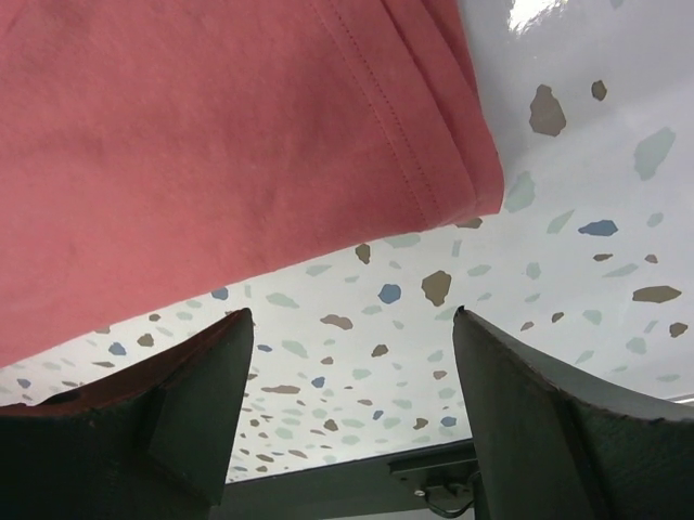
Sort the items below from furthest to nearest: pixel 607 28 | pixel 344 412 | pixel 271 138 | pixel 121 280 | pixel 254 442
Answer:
1. pixel 254 442
2. pixel 344 412
3. pixel 121 280
4. pixel 271 138
5. pixel 607 28

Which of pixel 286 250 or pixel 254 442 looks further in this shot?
pixel 254 442

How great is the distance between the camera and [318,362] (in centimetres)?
28.8

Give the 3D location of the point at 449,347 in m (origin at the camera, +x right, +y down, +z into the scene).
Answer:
(0.057, 0.049, 0.258)

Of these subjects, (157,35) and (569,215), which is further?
(569,215)

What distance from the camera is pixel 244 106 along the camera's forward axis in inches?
6.39

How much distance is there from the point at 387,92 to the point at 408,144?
0.063ft

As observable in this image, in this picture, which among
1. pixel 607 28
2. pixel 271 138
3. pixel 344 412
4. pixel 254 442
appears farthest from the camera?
pixel 254 442

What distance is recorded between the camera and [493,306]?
0.751 feet

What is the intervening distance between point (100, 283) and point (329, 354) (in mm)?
141

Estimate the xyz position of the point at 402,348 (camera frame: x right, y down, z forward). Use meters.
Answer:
(0.029, 0.051, 0.265)

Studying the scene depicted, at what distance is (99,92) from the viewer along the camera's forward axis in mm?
170

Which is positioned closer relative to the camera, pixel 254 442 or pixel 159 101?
pixel 159 101

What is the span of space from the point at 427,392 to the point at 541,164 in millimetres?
183

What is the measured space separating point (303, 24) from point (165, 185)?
0.090m

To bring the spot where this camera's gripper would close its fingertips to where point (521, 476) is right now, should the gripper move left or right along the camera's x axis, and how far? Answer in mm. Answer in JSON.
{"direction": "right", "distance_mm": 36}

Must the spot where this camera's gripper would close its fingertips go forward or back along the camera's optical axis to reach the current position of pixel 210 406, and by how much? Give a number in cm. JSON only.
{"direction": "back", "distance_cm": 4.5}

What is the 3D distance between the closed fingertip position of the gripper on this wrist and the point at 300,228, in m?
0.047

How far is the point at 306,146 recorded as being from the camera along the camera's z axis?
16.2cm

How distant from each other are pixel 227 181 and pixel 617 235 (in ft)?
0.563

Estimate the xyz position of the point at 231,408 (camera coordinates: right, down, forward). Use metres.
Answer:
(-0.035, 0.040, 0.121)

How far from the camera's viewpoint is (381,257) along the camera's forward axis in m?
0.215

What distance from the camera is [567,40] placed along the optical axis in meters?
0.138

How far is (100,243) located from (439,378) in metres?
0.216

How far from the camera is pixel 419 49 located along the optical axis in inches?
5.50

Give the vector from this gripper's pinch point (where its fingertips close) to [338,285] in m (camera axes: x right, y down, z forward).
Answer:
(-0.008, -0.008, 0.084)

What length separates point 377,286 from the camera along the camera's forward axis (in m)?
0.230
